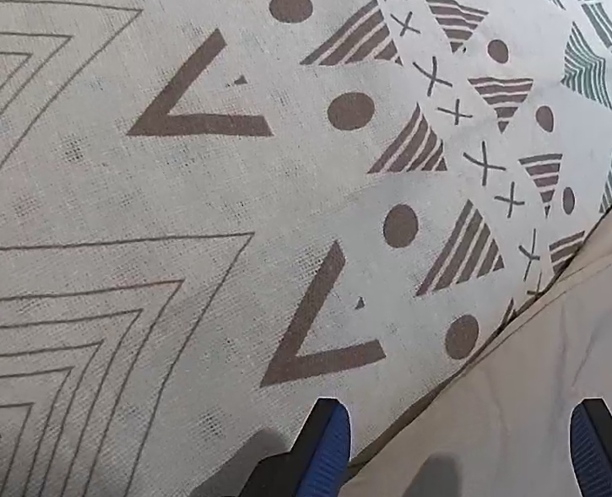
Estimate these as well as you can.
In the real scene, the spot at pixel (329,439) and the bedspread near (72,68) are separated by 0.122 m, point to point.
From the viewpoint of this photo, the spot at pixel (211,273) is 0.143 m away.
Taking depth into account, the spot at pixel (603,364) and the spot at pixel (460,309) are 0.095 m apart.
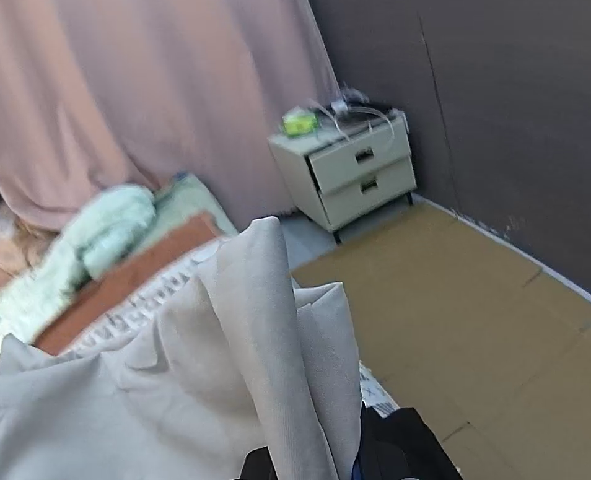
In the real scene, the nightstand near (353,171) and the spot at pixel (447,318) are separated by 0.636 m, point to point.
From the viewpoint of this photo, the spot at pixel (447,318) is 1.026 m away.
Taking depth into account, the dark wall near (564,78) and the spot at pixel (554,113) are 0.111 m apart.
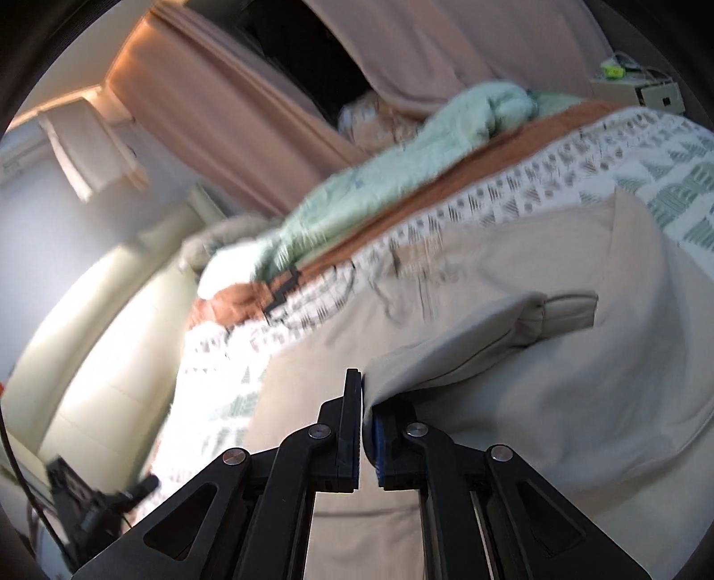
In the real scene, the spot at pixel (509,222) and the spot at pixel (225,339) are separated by 0.825 m, point to point.
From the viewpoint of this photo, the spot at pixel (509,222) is 0.352 m away.
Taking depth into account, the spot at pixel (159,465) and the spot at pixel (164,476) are 0.101 m apart.
